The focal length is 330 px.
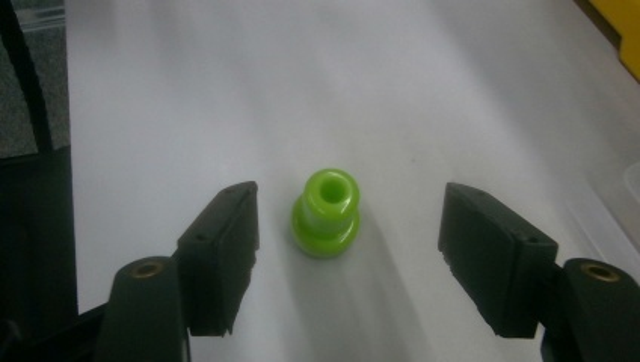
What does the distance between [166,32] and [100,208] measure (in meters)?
0.099

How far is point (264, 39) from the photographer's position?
0.175 metres

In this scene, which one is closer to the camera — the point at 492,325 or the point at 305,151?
the point at 492,325

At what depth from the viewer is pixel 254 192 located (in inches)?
3.70

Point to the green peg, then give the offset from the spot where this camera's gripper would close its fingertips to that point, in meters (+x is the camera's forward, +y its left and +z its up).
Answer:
(326, 213), offset (-0.015, 0.007, -0.003)

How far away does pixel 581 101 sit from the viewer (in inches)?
6.81

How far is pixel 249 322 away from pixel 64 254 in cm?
12.6

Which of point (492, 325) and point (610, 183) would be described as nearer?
point (492, 325)

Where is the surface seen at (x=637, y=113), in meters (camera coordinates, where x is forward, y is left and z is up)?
(0.172, -0.168, 0.035)

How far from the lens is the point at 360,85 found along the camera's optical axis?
0.167 metres

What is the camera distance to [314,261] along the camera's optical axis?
12.9 centimetres

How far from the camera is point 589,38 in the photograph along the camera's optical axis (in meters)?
0.193

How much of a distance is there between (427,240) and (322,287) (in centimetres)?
4.8

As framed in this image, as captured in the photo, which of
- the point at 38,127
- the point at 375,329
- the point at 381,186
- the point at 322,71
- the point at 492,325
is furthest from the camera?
the point at 38,127

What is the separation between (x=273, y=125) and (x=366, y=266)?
75 millimetres

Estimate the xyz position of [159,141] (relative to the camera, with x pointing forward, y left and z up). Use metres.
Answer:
(0.146, 0.072, 0.018)

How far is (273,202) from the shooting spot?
13.8cm

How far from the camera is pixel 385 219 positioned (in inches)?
5.46
